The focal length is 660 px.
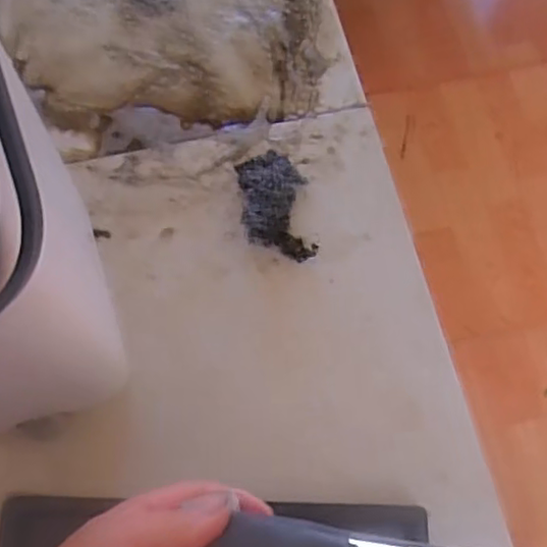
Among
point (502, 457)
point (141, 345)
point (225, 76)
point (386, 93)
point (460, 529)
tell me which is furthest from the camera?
point (386, 93)

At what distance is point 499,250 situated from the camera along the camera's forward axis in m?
1.372

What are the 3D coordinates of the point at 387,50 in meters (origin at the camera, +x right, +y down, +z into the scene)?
(0.275, -0.537, 1.585)

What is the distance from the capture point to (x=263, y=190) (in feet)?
1.951

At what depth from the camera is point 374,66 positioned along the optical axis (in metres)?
1.568

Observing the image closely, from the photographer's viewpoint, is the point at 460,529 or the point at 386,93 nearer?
the point at 460,529

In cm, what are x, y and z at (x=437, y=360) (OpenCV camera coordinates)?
(14.0, 7.4, 56.2)

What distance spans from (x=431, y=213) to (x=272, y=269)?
853 mm

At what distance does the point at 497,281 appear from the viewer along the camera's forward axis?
1.348 metres

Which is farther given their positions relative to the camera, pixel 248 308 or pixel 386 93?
pixel 386 93

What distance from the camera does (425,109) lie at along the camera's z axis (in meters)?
1.433

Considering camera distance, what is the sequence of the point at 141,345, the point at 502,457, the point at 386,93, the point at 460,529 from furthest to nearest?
the point at 386,93 → the point at 502,457 → the point at 141,345 → the point at 460,529

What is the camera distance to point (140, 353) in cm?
56.6

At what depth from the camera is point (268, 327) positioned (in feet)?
1.930

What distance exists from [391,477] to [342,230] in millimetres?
221

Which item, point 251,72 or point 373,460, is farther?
point 251,72

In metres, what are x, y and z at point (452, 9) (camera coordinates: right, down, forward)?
(0.448, -0.659, 1.642)

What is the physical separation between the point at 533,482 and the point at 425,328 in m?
0.817

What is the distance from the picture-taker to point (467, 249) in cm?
136.5

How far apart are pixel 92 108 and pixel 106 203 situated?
0.106 meters

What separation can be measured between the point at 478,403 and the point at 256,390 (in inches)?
32.94

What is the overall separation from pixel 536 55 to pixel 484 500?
1.282 m

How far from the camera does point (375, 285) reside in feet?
1.934
